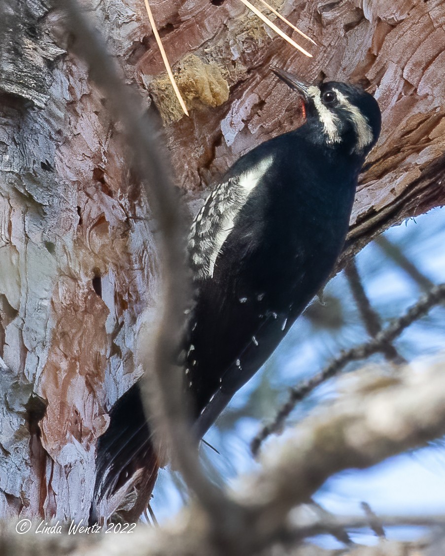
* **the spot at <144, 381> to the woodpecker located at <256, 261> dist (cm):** 7.2
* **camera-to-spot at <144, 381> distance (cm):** 37.0
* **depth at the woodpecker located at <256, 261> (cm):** 38.3
